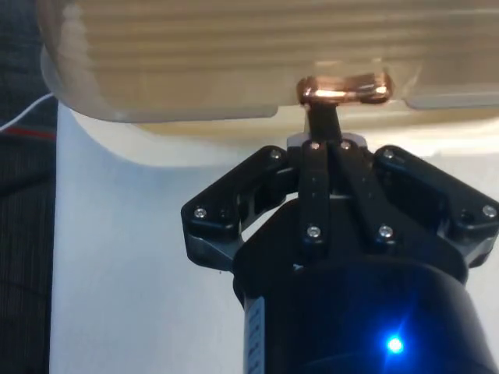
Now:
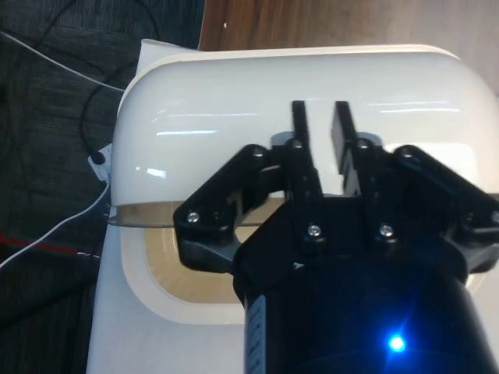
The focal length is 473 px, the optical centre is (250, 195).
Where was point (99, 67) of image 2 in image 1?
out of view
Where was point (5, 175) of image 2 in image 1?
out of view
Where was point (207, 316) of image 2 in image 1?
[186, 165]
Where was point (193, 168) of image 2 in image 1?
out of view
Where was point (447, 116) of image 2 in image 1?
out of view
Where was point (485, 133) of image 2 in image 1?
out of view
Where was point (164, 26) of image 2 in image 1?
out of view
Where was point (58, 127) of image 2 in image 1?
out of view
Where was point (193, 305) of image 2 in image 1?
[167, 149]
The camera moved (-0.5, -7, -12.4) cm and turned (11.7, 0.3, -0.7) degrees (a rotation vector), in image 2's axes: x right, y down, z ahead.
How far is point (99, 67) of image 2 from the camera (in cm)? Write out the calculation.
Same point in image 1: out of view, so can't triangulate
Depth by eye: about 144.4 cm
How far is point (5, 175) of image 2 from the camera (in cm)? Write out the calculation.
Same point in image 1: out of view, so can't triangulate
Depth by eye: about 148.9 cm
